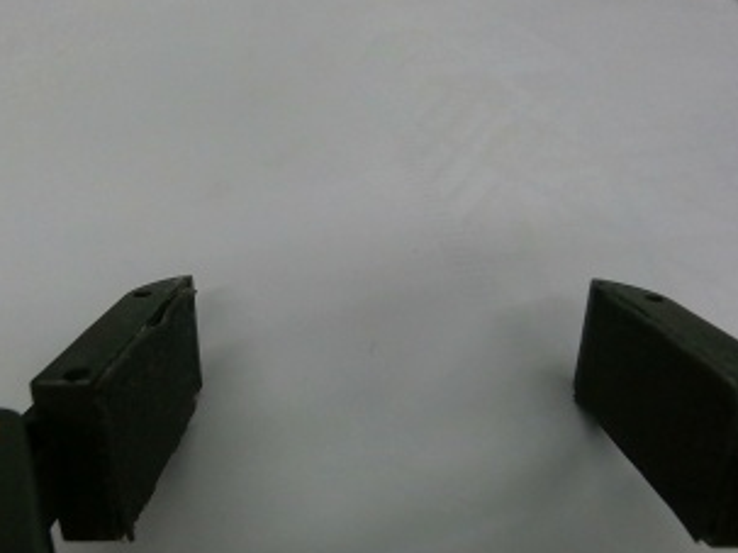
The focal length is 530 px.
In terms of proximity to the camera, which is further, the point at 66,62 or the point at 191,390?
the point at 66,62

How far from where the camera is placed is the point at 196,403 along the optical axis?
0.109 meters

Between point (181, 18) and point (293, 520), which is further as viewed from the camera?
point (181, 18)

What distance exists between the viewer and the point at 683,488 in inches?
2.82

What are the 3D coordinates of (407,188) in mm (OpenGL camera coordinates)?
(10, 22, -136)

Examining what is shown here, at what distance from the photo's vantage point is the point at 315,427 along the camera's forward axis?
10.7 cm

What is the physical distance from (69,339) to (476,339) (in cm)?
9.0

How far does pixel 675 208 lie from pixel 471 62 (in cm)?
7.0

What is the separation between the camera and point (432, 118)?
0.484ft

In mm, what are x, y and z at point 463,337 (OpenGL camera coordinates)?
(21, -13, -117)

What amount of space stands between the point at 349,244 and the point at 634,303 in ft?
0.212

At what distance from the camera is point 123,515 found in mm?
64

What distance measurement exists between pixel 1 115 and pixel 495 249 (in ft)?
0.468

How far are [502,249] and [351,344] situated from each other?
43 millimetres

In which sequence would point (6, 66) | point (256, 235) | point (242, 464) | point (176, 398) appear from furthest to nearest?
point (6, 66)
point (256, 235)
point (242, 464)
point (176, 398)

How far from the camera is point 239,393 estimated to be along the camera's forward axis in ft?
0.360

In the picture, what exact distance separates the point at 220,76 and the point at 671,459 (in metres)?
0.144

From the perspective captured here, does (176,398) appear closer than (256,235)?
Yes

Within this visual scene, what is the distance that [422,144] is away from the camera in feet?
0.469

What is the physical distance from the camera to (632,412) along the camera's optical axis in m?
0.082

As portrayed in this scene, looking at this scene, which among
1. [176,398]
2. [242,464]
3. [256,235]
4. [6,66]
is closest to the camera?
[176,398]

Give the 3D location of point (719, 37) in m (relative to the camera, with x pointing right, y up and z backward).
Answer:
(0.106, 0.072, -0.166)

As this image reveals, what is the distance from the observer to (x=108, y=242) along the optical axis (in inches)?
4.97
